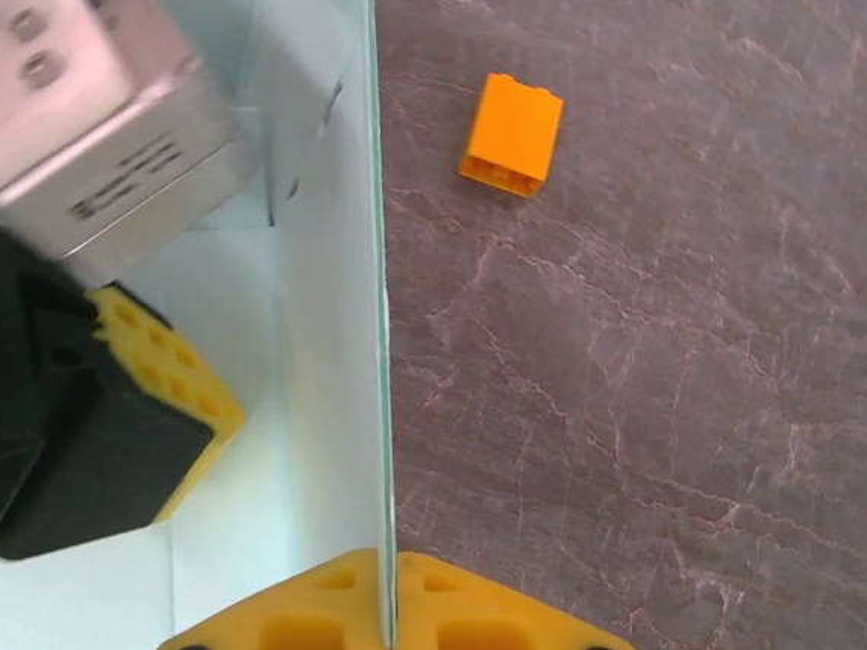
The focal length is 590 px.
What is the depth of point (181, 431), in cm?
14.5
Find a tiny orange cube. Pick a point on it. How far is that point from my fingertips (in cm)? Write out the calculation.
Where the fingertips would meet: at (398, 581), depth: about 9.3 cm
Tiny orange cube: at (519, 117), depth: about 22.9 cm
Ahead = object depth - fingertip depth = 22.9 - 9.3 = 13.6 cm
Right of the fingertips: about 4.8 cm
Down from the fingertips: about -12.9 cm
Distance = sqrt(ahead^2 + right^2 + down^2) = sqrt(13.6^2 + 4.8^2 + (-12.9)^2) = 19.3 cm
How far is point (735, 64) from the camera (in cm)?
27.4
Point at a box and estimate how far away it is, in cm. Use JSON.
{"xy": [273, 287], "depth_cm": 21.1}
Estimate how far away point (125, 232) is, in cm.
10.4
